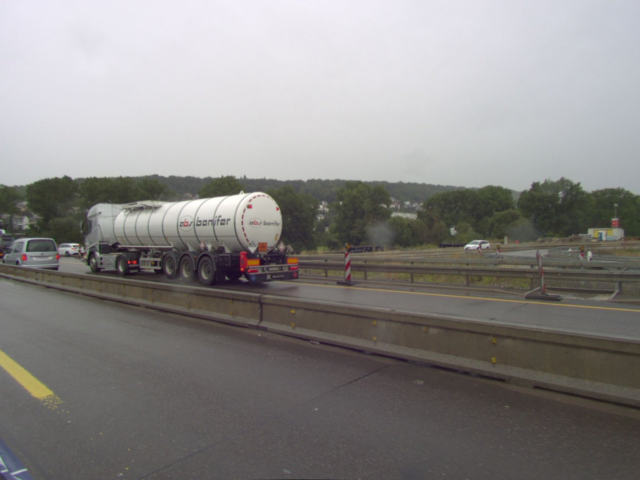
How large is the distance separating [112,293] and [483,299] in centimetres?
981

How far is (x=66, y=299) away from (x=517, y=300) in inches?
476

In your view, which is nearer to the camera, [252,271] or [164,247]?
[252,271]

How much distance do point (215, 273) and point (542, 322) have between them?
1064 cm

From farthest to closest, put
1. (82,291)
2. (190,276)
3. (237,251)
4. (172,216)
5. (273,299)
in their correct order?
(172,216) > (190,276) > (237,251) > (82,291) > (273,299)

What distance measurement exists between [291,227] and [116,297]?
629 cm

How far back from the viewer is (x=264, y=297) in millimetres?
11218

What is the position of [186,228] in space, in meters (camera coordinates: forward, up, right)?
(15.49, 0.43, -5.28)

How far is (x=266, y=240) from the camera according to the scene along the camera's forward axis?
13340 mm

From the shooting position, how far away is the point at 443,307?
30.0 feet

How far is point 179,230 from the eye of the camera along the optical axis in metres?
15.8

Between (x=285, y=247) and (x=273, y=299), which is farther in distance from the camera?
(x=285, y=247)

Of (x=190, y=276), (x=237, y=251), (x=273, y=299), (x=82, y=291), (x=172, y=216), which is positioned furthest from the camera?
(x=172, y=216)

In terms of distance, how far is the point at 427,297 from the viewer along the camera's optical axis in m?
11.2

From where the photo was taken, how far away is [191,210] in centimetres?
1549

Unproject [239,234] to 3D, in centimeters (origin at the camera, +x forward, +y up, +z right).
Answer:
(1346, 18, -276)

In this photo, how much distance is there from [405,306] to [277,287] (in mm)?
5434

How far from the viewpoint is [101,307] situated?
10459mm

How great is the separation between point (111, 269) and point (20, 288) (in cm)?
564

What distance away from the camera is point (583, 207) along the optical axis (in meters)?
20.4

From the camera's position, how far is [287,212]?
14.0m

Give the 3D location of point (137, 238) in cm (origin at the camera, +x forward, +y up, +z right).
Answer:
(1834, 6, -857)

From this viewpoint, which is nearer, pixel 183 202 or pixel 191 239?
pixel 191 239
